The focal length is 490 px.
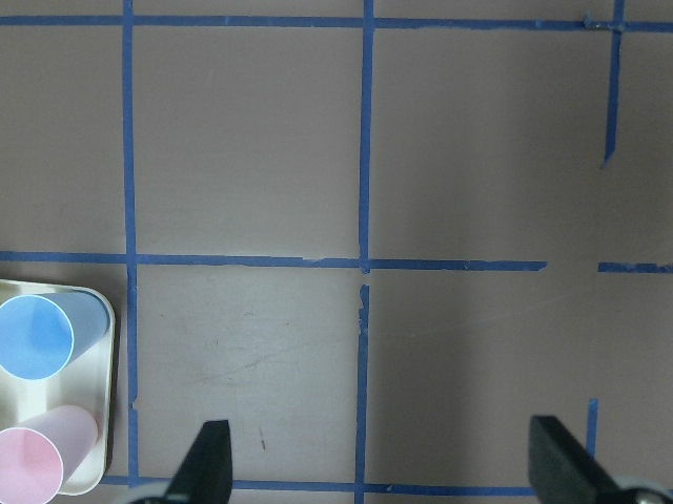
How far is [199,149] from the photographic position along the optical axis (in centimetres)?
49.1

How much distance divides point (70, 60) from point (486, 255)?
1.513 ft

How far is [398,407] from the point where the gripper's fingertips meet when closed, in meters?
0.367

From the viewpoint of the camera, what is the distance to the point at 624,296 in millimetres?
497

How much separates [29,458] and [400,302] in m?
0.393

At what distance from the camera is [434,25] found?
1.570ft

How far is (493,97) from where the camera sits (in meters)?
0.483

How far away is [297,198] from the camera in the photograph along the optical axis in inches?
19.44

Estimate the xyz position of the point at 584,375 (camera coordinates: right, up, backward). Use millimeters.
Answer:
(253, -126, -504)

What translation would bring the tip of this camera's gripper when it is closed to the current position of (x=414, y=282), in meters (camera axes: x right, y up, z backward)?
(0.065, 0.028, -0.338)

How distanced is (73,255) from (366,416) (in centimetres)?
34.6

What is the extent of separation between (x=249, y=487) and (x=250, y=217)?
28.7 centimetres

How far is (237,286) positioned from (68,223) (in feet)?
0.603

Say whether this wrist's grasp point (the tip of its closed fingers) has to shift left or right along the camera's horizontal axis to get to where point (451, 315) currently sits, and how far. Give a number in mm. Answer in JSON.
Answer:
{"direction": "right", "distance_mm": 103}

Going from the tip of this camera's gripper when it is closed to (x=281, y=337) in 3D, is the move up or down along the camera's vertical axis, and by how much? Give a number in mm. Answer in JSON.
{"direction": "down", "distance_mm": 29}

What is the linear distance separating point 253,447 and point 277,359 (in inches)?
3.88

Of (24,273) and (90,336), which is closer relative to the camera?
(90,336)

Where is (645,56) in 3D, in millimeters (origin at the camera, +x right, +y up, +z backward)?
(301, 195, -478)

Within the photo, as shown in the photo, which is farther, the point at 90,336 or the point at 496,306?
the point at 496,306

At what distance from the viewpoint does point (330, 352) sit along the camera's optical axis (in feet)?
1.659

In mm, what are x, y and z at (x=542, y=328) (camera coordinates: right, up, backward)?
(208, -76, -500)

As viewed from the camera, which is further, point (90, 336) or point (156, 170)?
point (156, 170)

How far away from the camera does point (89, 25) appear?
483 mm

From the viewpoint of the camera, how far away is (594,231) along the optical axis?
492 millimetres

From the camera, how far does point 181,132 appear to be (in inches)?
19.29
